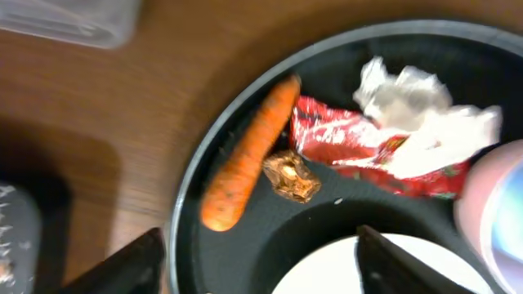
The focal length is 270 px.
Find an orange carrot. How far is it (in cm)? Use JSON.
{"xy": [230, 190], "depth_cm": 18.5}
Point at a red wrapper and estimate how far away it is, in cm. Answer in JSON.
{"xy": [337, 138], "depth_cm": 19.7}
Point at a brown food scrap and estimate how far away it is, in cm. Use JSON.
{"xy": [297, 184], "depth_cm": 19.5}
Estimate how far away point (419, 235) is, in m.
0.215
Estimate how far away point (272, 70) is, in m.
0.190
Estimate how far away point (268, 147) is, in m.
0.190
